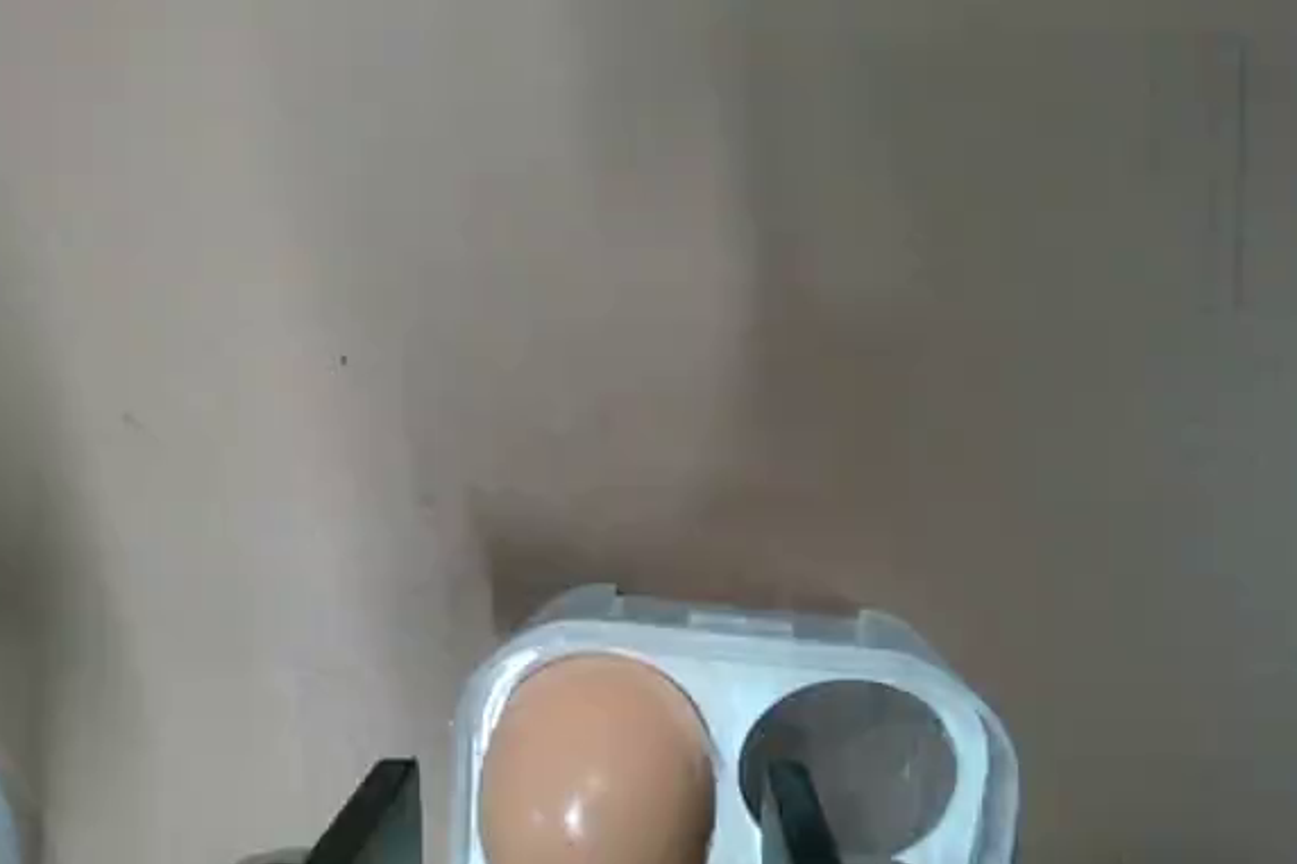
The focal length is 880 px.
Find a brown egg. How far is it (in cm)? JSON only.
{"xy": [595, 772], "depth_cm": 13.4}
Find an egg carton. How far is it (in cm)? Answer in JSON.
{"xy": [760, 676], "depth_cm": 15.6}
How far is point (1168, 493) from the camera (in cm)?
17.7
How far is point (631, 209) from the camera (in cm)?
17.5
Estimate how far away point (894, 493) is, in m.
0.181
